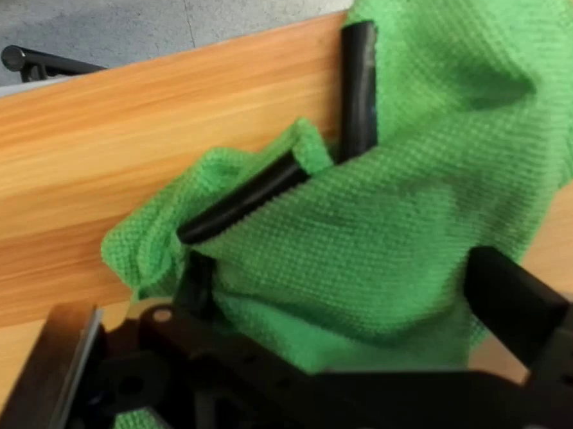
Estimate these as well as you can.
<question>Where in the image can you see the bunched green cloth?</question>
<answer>(398, 211)</answer>
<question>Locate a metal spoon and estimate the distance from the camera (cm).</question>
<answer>not visible</answer>
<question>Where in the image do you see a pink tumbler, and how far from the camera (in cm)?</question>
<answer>pink tumbler not visible</answer>
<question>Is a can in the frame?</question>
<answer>no</answer>
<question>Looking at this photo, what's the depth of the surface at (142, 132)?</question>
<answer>16.2 cm</answer>
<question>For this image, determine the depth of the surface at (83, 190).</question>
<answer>16.6 cm</answer>
